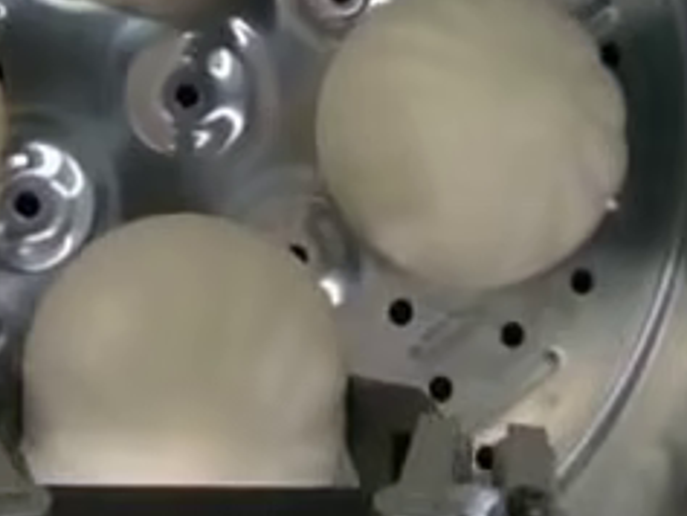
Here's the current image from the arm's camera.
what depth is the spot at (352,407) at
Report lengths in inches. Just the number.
9.0
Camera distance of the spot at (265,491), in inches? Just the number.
6.7
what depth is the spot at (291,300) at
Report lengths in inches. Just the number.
9.2
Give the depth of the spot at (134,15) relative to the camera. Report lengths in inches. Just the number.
9.6
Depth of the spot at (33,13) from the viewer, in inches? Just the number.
9.4
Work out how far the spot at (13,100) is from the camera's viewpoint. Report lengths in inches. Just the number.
9.3
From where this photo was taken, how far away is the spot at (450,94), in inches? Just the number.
9.2
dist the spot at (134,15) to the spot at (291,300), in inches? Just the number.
3.4
